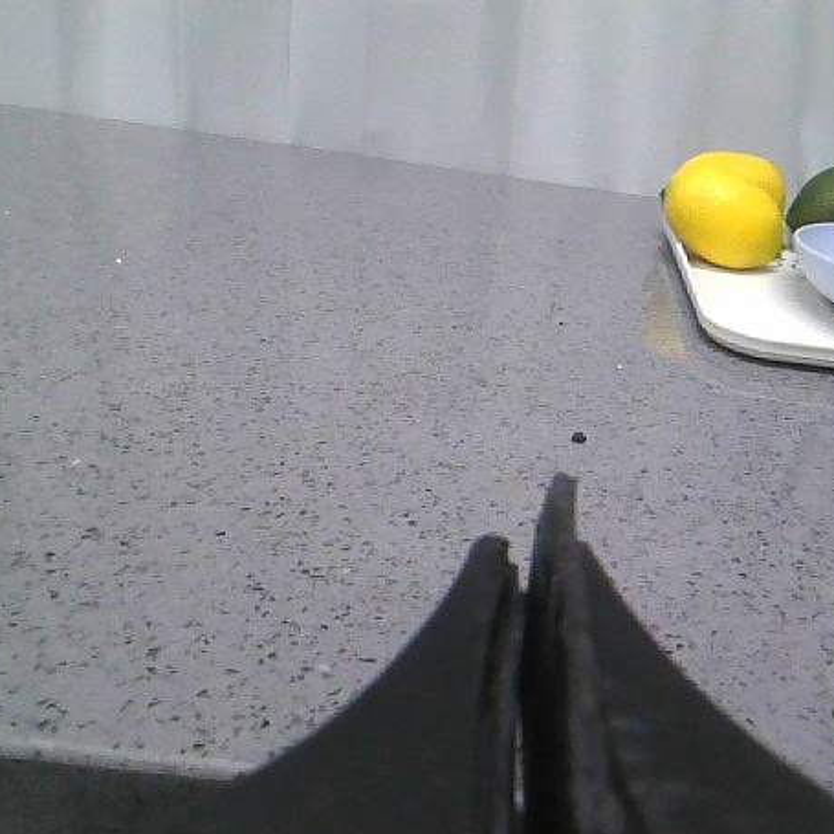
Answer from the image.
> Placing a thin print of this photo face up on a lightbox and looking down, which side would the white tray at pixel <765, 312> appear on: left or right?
right
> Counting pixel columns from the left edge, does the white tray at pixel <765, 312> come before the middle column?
no
